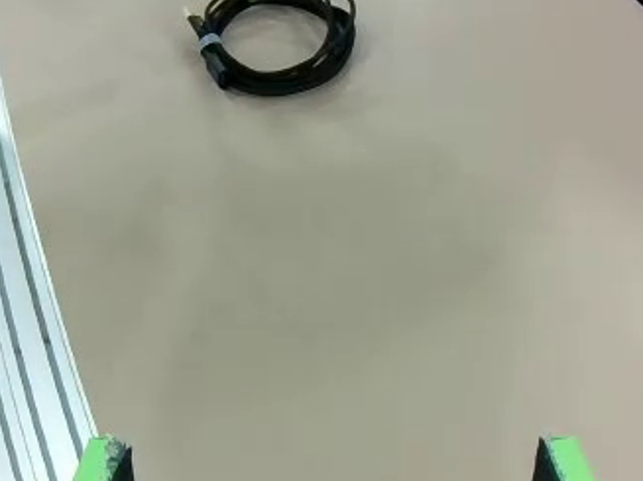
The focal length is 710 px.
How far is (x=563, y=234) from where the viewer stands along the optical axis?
0.495m

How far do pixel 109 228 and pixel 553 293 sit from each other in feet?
1.052

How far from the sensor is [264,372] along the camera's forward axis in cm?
44.3

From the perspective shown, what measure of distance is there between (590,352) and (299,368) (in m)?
0.193

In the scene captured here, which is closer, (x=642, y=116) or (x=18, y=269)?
(x=642, y=116)

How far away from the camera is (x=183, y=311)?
46.8 centimetres

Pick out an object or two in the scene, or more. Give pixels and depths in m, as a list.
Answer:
- coil (272, 30): 0.621 m

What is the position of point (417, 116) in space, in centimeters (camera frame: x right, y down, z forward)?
(7.7, -9.9, 55.9)

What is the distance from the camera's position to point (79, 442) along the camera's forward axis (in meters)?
0.567

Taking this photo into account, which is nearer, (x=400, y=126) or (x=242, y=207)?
(x=242, y=207)

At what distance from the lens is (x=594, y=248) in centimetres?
48.9

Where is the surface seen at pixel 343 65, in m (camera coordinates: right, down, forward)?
(0.018, -0.148, 0.587)

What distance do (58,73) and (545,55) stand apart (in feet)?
1.433

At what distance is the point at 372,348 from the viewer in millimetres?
451

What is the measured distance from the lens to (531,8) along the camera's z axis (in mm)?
637

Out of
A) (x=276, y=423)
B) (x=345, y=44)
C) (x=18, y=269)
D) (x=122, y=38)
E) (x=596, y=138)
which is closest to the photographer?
(x=276, y=423)

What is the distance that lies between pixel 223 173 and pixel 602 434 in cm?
32.7

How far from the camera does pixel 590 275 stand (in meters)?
0.476
